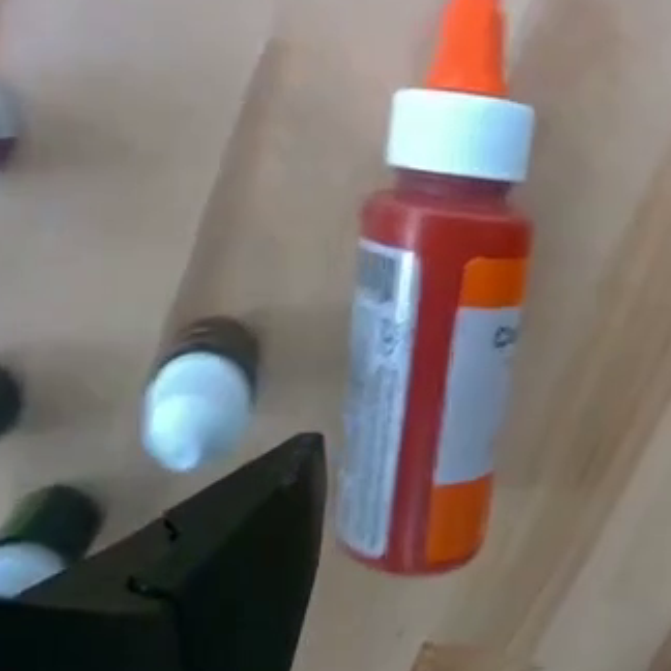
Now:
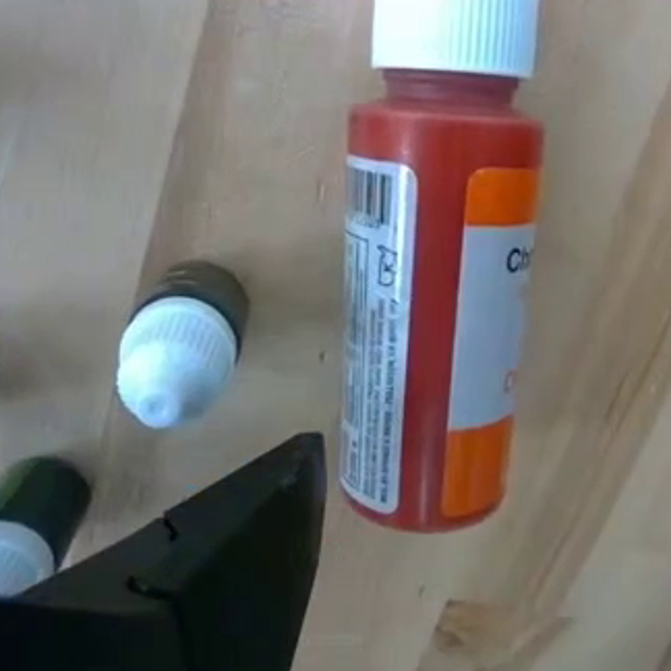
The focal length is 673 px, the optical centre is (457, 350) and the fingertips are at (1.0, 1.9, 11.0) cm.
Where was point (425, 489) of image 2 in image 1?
[411, 536]
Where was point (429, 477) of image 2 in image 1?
[415, 525]
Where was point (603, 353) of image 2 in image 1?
[580, 423]
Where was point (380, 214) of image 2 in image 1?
[385, 291]
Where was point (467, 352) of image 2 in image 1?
[455, 416]
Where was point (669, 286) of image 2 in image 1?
[643, 363]
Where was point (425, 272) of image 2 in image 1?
[422, 344]
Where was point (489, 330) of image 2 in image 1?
[476, 397]
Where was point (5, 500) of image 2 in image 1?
[23, 525]
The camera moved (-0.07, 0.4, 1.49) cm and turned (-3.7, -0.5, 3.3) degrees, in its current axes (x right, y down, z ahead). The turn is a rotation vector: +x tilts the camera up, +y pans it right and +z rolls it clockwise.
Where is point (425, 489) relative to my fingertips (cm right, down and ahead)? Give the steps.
Same point in image 1: (411, 536)
Lens distortion: small
Corrected for the turn = (411, 536) rotated by (3.7, 0.5, -3.3) degrees = (427, 492)
Parallax in y = 492 - 489 = 3 px, too small to triangulate
Depth ≈ 12.2 cm
Right of the camera = (x - centre x) · depth / focal length = (425 - 457) · 12.2 / 673 = -0.6 cm
Down from the camera = (y - centre y) · depth / focal length = (489 - 350) · 12.2 / 673 = 2.5 cm
From the fingertips = (right, down, depth) - fingertips = (-0.6, 2.5, 12.2) - (1.0, 1.9, 11.0) = (-1.6, 0.6, 1.2) cm
Is that point where the fingertips would close? maybe
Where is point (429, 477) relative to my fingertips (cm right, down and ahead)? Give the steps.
Same point in image 1: (415, 525)
Lens distortion: small
Corrected for the turn = (415, 525) rotated by (3.7, 0.5, -3.3) degrees = (430, 481)
Parallax in y = 481 - 477 = 4 px, too small to triangulate
Depth ≈ 12.1 cm
Right of the camera = (x - centre x) · depth / focal length = (429 - 457) · 12.1 / 673 = -0.5 cm
Down from the camera = (y - centre y) · depth / focal length = (477 - 350) · 12.1 / 673 = 2.3 cm
From the fingertips = (right, down, depth) - fingertips = (-0.5, 2.3, 12.1) - (1.0, 1.9, 11.0) = (-1.5, 0.4, 1.1) cm
Is that point where the fingertips would close? maybe
